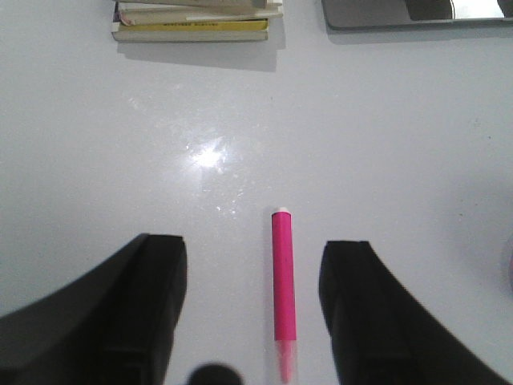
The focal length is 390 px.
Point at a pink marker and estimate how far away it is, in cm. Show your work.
Location: (282, 220)
Endpoints: (274, 296), (294, 295)
Apparent size = √((294 - 274)² + (296 - 295)²) = 20 px
True size ≈ 1.4 cm
Depth = focal length · true size / apparent size = 390 · 1.4 / 20 = 27.3 cm
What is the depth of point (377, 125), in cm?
35.9
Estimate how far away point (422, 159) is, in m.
0.345
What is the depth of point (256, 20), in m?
0.391
